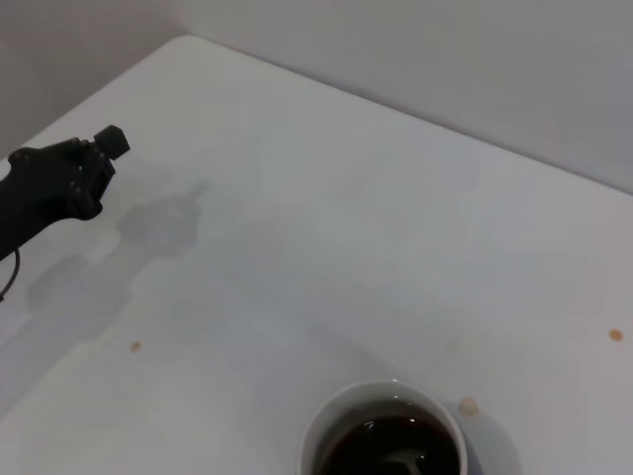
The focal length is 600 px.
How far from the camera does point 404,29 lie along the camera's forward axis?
48.7 centimetres

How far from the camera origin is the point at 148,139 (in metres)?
0.632

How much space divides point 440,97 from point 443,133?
0.105 ft

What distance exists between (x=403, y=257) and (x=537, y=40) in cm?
17.8

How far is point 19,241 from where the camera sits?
1.262ft

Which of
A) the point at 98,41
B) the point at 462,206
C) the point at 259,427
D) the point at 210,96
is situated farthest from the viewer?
the point at 98,41

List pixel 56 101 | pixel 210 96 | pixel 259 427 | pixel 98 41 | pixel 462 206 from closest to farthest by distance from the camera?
pixel 259 427
pixel 462 206
pixel 210 96
pixel 98 41
pixel 56 101

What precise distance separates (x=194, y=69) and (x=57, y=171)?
1.123 ft

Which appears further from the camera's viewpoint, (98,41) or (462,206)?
(98,41)

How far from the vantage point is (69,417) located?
435mm

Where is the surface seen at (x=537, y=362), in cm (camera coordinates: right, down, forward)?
(13.6, 7.9, 38.4)

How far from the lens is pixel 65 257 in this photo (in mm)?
543

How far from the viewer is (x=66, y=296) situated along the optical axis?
51.2cm

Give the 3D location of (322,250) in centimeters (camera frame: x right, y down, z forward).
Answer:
(0.0, 0.9, 48.1)

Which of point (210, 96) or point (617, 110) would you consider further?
point (210, 96)

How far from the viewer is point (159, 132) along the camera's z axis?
635 millimetres

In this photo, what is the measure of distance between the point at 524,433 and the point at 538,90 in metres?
0.242

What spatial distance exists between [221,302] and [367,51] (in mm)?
260

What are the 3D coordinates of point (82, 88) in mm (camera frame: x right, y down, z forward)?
(-435, -272, 1093)

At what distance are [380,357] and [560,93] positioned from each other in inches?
8.91

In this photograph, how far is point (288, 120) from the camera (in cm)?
60.0

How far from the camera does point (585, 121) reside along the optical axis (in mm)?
433

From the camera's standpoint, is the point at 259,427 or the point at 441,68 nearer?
the point at 259,427
